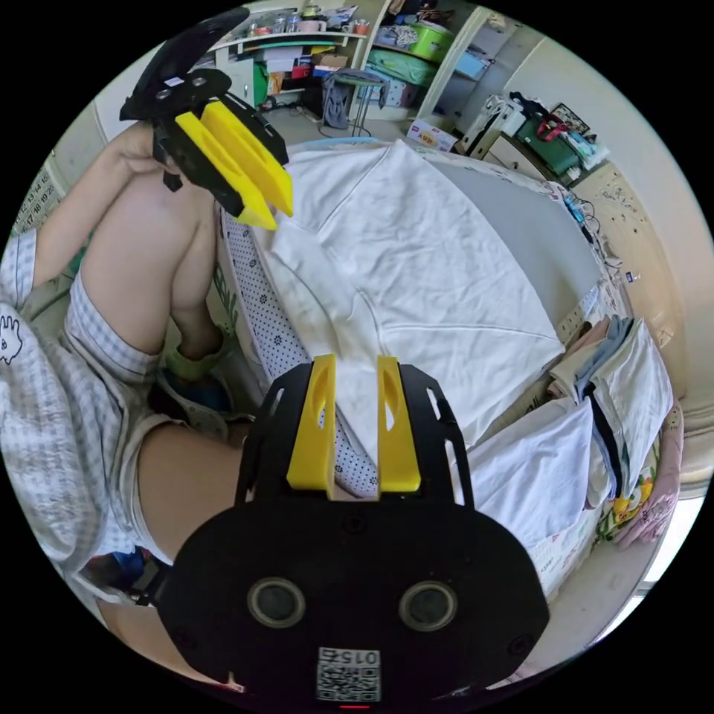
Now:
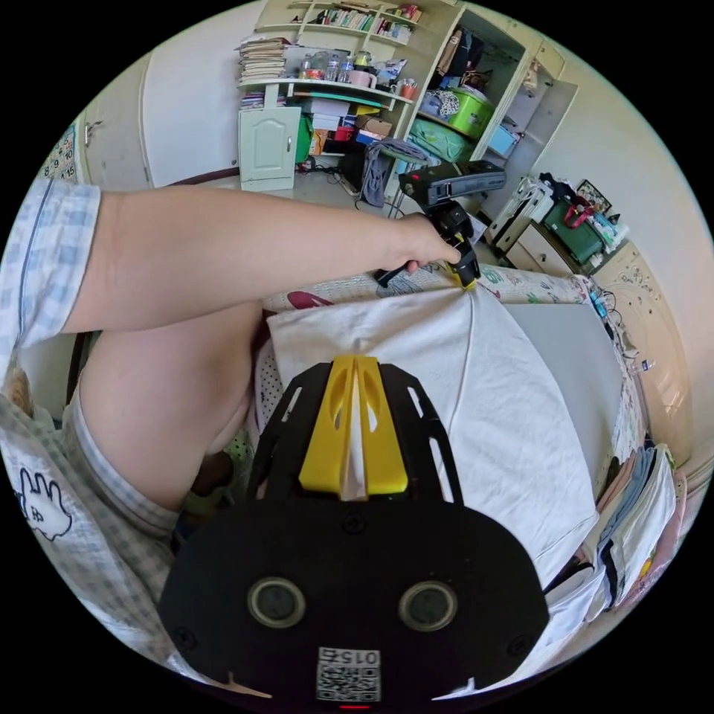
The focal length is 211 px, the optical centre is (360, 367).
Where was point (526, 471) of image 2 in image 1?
[452, 258]
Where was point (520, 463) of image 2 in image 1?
[442, 249]
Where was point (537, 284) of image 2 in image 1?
[488, 167]
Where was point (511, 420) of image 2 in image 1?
[427, 219]
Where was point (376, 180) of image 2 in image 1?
[337, 105]
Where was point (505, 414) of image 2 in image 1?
[419, 214]
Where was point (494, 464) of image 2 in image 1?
[409, 240]
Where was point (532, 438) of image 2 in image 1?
[456, 238]
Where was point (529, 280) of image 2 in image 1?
[477, 163]
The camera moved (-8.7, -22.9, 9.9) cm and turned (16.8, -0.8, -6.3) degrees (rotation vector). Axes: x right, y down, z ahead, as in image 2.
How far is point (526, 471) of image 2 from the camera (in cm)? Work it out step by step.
Match in image 1: (452, 258)
Lens distortion: too large to triangulate
Estimated depth: about 24.2 cm
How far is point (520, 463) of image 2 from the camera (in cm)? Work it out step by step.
Match in image 1: (442, 249)
Lens distortion: too large to triangulate
Estimated depth: about 24.5 cm
